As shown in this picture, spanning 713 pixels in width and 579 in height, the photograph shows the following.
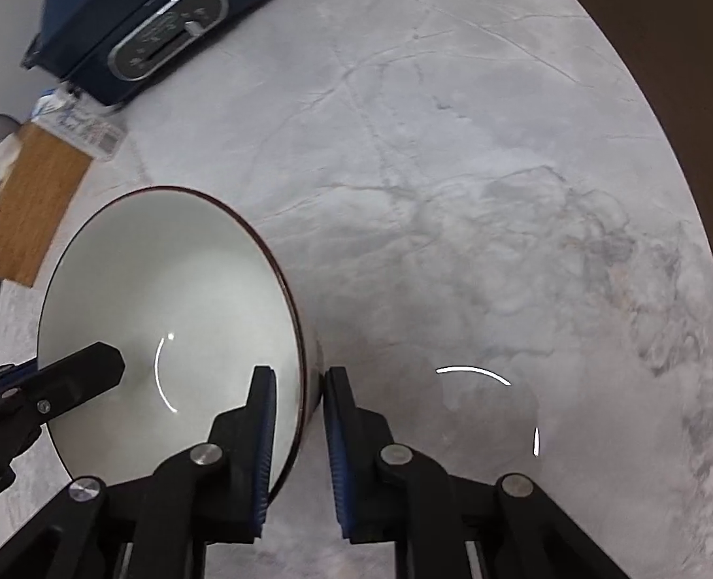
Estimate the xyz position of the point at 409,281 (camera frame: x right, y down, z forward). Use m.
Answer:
(0.029, -0.004, 0.218)

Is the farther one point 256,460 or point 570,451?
point 570,451

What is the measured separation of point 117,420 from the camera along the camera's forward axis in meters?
0.15

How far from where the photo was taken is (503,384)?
18.6 centimetres

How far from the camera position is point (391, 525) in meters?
0.07

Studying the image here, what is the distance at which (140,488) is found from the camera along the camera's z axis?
0.07 metres

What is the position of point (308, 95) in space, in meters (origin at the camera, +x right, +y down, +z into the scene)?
(-0.034, -0.152, 0.287)

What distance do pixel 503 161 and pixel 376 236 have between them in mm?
89

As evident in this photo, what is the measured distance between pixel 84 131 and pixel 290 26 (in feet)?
0.80

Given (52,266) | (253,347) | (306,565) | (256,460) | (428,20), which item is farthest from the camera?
(52,266)

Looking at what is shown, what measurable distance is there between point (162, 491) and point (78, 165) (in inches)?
18.58

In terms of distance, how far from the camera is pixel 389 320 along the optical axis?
215 millimetres

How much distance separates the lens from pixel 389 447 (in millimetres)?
81

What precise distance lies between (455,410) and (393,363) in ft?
0.14

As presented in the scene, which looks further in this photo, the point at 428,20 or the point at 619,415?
the point at 428,20

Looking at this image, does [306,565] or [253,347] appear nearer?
[253,347]

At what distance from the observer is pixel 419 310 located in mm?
211

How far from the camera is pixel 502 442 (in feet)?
0.58

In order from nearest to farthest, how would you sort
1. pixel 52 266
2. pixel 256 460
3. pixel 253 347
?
pixel 256 460
pixel 253 347
pixel 52 266

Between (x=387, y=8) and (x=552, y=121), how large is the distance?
0.19 meters

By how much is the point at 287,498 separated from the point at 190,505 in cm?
16.7

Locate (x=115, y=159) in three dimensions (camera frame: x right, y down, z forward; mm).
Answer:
(-263, -145, 370)

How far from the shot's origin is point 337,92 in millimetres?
278
